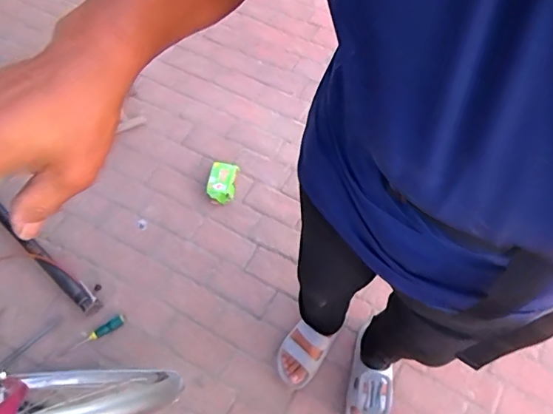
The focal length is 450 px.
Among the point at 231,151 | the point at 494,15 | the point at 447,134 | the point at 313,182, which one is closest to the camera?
the point at 494,15

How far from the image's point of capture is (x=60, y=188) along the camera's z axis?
285 mm

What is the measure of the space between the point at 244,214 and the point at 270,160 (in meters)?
0.192

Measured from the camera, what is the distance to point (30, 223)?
0.301 meters

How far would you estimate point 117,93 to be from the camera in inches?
11.14

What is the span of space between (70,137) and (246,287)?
42.05 inches

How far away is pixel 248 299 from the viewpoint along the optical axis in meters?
1.280

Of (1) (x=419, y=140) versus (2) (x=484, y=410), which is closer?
(1) (x=419, y=140)

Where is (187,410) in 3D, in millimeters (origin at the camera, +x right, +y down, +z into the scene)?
(-229, 523, 1144)

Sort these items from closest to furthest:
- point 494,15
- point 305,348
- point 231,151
point 494,15 → point 305,348 → point 231,151

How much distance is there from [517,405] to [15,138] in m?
1.382

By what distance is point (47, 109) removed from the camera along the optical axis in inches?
10.19

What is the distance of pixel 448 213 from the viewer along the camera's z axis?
296 millimetres

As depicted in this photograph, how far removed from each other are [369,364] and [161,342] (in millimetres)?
548

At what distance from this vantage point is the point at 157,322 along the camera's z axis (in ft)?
4.008

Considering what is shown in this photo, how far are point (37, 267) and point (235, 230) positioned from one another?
1.868 feet

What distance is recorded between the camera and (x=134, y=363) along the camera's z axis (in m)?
1.163

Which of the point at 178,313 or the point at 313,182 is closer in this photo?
the point at 313,182

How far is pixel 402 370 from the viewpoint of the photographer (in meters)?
1.227

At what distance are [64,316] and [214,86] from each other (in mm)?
917

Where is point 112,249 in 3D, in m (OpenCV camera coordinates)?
(-0.488, 0.126, 1.322)

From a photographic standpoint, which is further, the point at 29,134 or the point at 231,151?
the point at 231,151

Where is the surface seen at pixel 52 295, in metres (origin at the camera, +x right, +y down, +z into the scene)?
(-0.625, 0.246, 1.240)
